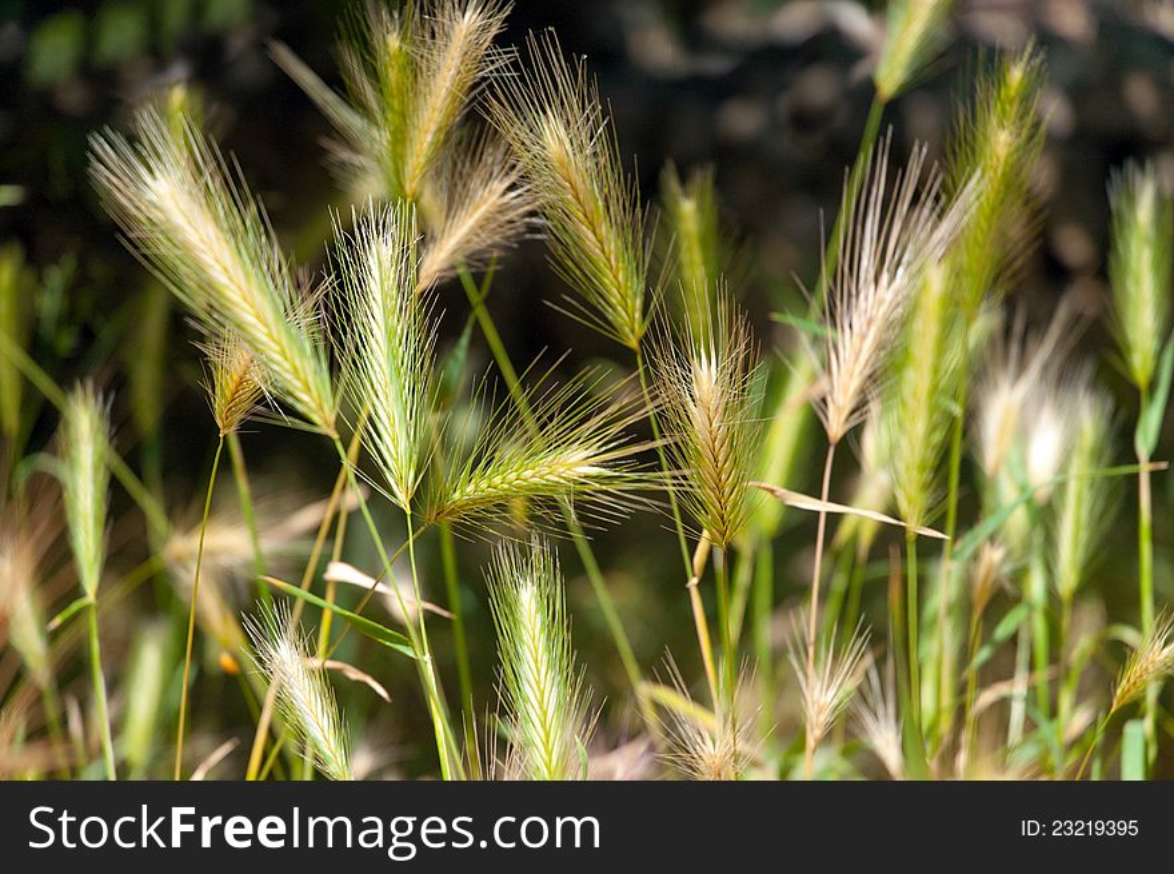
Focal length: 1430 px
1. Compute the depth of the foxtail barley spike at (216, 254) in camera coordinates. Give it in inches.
Around 13.4 inches
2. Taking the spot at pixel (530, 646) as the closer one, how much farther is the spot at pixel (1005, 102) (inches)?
Around 2.5 inches
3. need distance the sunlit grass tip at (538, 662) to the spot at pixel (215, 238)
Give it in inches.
Around 5.1 inches
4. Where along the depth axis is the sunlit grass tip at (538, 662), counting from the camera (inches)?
Around 14.1 inches
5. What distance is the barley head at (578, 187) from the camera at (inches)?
Around 14.4 inches
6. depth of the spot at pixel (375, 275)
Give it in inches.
Around 13.5 inches
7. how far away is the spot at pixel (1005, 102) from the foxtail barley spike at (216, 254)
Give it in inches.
Around 9.2 inches
